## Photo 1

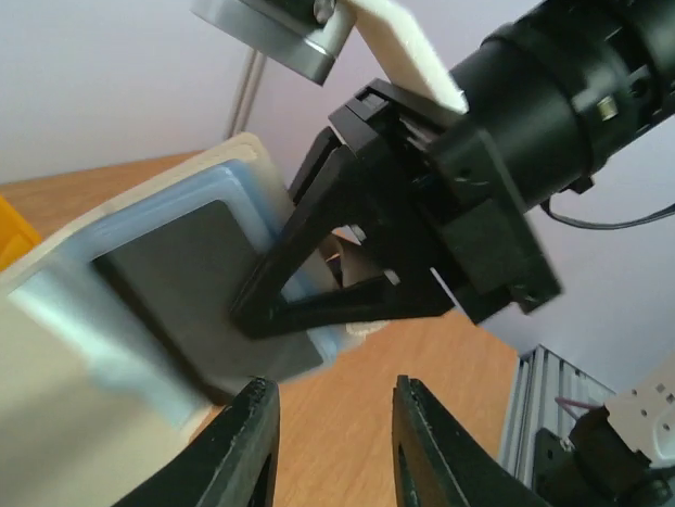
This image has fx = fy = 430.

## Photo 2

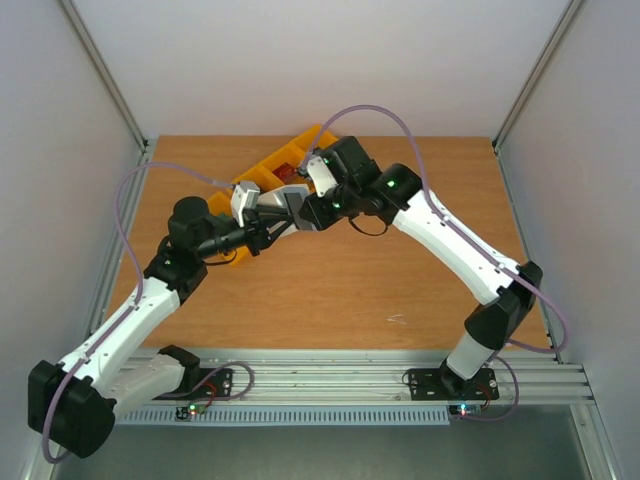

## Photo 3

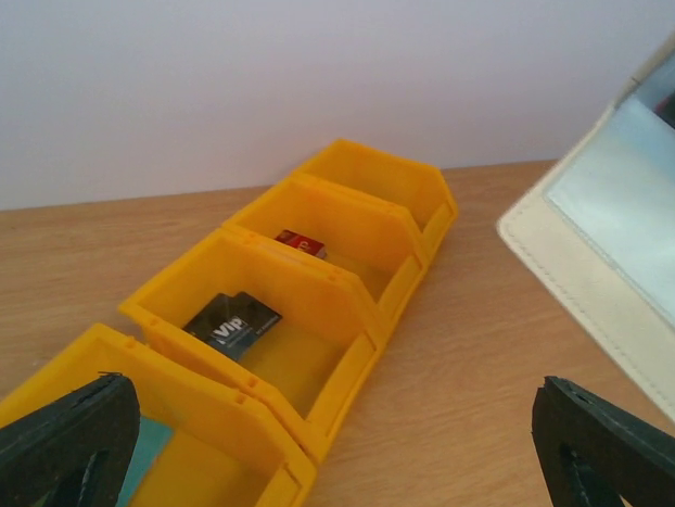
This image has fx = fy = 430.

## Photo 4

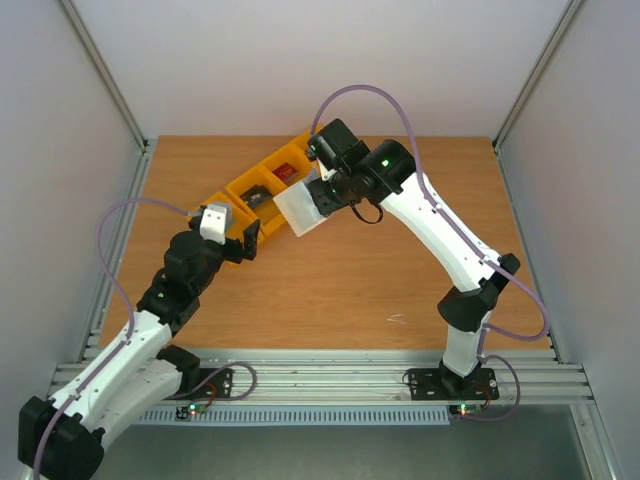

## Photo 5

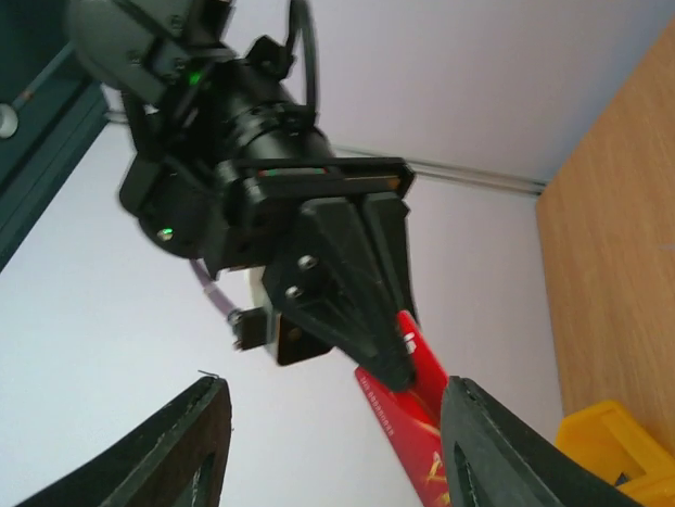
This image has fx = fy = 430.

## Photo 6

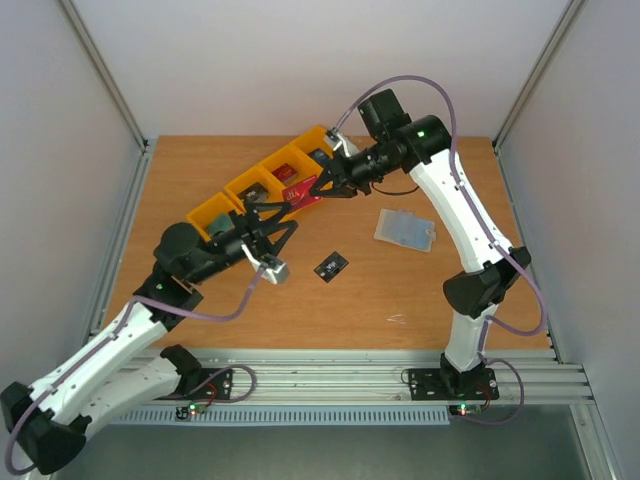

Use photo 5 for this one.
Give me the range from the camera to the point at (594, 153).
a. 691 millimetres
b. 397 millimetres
a
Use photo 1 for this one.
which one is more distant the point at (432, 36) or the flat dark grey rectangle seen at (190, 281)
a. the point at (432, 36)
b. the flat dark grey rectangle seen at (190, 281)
a
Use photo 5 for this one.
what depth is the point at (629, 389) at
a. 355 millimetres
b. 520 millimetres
b
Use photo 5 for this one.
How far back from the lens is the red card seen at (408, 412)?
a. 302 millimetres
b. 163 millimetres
b
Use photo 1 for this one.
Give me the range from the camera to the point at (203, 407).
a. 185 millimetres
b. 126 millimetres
a
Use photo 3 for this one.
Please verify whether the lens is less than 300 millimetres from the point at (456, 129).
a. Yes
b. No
b
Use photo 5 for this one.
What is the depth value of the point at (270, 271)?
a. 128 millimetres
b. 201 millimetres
b
